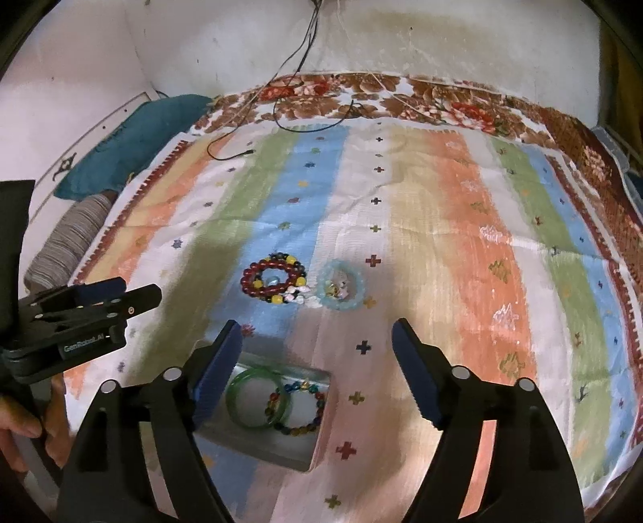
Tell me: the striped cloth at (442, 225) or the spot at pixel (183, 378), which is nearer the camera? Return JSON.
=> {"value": "spot at pixel (183, 378)"}
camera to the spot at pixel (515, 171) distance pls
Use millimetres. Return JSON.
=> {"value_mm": 408}
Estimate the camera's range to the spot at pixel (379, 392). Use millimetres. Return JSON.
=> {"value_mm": 220}
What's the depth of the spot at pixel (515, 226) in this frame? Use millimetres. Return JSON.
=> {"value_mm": 320}
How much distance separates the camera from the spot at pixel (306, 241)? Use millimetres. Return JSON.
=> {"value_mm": 352}
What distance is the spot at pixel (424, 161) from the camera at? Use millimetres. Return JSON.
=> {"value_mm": 437}
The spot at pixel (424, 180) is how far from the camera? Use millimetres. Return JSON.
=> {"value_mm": 398}
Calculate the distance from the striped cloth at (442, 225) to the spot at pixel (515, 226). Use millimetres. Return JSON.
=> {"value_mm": 149}
